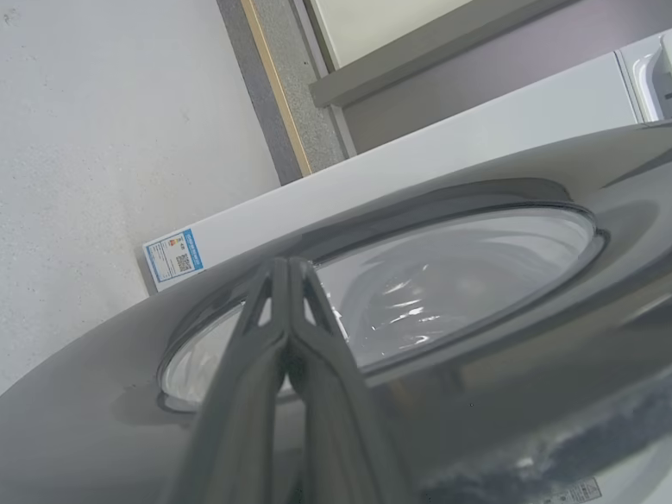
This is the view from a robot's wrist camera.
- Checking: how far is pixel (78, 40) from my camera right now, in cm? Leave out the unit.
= 71.2
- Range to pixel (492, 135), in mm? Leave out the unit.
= 443
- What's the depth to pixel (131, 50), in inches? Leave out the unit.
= 33.3
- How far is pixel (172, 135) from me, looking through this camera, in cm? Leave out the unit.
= 91.1
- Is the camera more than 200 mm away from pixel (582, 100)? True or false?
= True.
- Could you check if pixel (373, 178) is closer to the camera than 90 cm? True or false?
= True.
